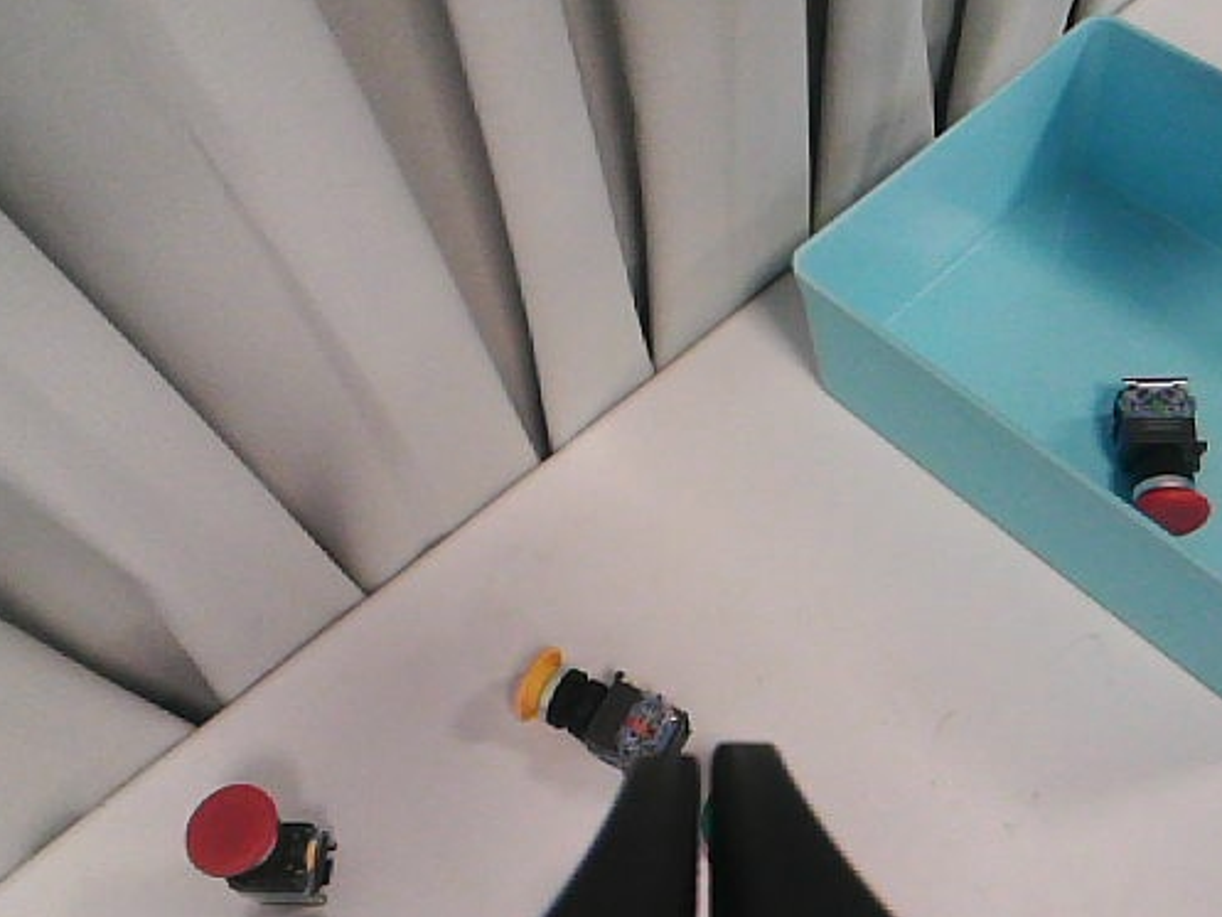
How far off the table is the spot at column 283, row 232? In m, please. 0.254
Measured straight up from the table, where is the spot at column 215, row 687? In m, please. 0.016
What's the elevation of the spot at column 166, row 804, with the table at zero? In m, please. 0.000
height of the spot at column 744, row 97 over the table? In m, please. 0.167
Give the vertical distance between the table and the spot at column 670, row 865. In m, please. 0.456
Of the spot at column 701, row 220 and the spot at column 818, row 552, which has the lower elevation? spot at column 818, row 552
